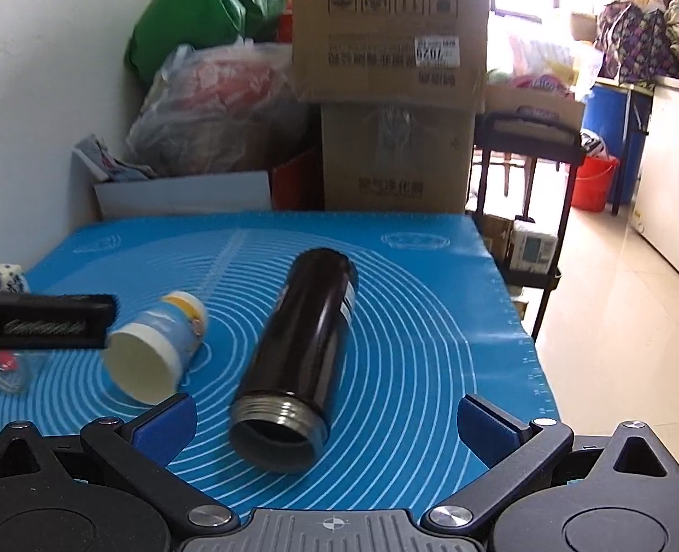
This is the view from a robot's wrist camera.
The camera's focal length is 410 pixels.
- Depth-wise, which is further back, the spot at (19, 178) or the spot at (629, 428)? Return JSON.
- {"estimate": "spot at (19, 178)"}
- So how far away from us is the spot at (489, 448) in this picture? [centimetres] Return JSON.
- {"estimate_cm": 10.5}
- For this image, is the camera closer to the spot at (90, 12) or not, when compared with the spot at (528, 436)? Return JSON.
- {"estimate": false}
- What's the distance to the spot at (650, 405) from the camera position? [centimetres] Return JSON.
- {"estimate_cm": 79.5}
